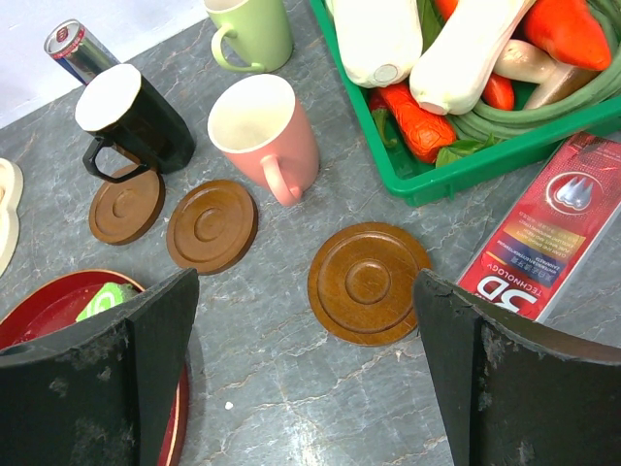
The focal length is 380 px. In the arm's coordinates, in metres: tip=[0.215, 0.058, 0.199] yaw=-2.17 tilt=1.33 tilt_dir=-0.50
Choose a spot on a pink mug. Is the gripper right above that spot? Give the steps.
Pink mug: pixel (257, 123)
Where the gripper would land: (384, 344)
Gap right in the picture ~ -0.091 m
Gap up in the picture ~ 0.198 m
Picture right, in the arm's axes = (cos(yaw), sin(yaw)) = (cos(-2.17), sin(-2.17)) = (-0.564, -0.826)
Picture up, in the arm's axes = (-sin(yaw), cos(yaw)) = (0.826, -0.564)
Move = gap right * picture right + gap up * picture up = -0.091 * (-0.564, -0.826) + 0.198 * (0.826, -0.564) = (0.215, -0.037) m
New position = tip + move = (0.215, 0.058) + (0.215, -0.037) = (0.430, 0.021) m
Length of the move = sqrt(0.215**2 + (-0.037)**2) = 0.218 m
Lined up (within 0.02 m)? 0.218 >= 0.02, so no
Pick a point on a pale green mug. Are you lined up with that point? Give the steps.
Pale green mug: pixel (255, 28)
Where the gripper would land: (384, 344)
Gap right in the picture ~ -0.100 m
Gap up in the picture ~ 0.335 m
Picture right, in the arm's axes = (cos(yaw), sin(yaw)) = (cos(-2.17), sin(-2.17)) = (-0.564, -0.826)
Picture up, in the arm's axes = (-sin(yaw), cos(yaw)) = (0.826, -0.564)
Move = gap right * picture right + gap up * picture up = -0.100 * (-0.564, -0.826) + 0.335 * (0.826, -0.564) = (0.333, -0.106) m
New position = tip + move = (0.215, 0.058) + (0.333, -0.106) = (0.548, -0.048) m
Length of the move = sqrt(0.333**2 + (-0.106)**2) = 0.349 m
Lined up (within 0.02 m)? 0.349 >= 0.02, so no
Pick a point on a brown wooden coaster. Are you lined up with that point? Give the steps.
Brown wooden coaster: pixel (365, 269)
Where the gripper would land: (384, 344)
Gap right in the picture ~ -0.012 m
Gap up in the picture ~ 0.065 m
Picture right, in the arm's axes = (cos(yaw), sin(yaw)) = (cos(-2.17), sin(-2.17)) = (-0.564, -0.826)
Picture up, in the arm's axes = (-sin(yaw), cos(yaw)) = (0.826, -0.564)
Move = gap right * picture right + gap up * picture up = -0.012 * (-0.564, -0.826) + 0.065 * (0.826, -0.564) = (0.060, -0.027) m
New position = tip + move = (0.215, 0.058) + (0.060, -0.027) = (0.275, 0.031) m
Length of the move = sqrt(0.060**2 + (-0.027)**2) = 0.066 m
Lined up (within 0.02 m)? 0.066 >= 0.02, so no
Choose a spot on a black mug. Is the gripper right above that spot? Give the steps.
Black mug: pixel (128, 116)
Where the gripper would land: (384, 344)
Gap right in the picture ~ -0.215 m
Gap up in the picture ~ 0.216 m
Picture right, in the arm's axes = (cos(yaw), sin(yaw)) = (cos(-2.17), sin(-2.17)) = (-0.564, -0.826)
Picture up, in the arm's axes = (-sin(yaw), cos(yaw)) = (0.826, -0.564)
Move = gap right * picture right + gap up * picture up = -0.215 * (-0.564, -0.826) + 0.216 * (0.826, -0.564) = (0.300, 0.056) m
New position = tip + move = (0.215, 0.058) + (0.300, 0.056) = (0.515, 0.114) m
Length of the move = sqrt(0.300**2 + 0.056**2) = 0.305 m
Lined up (within 0.02 m)? 0.305 >= 0.02, so no
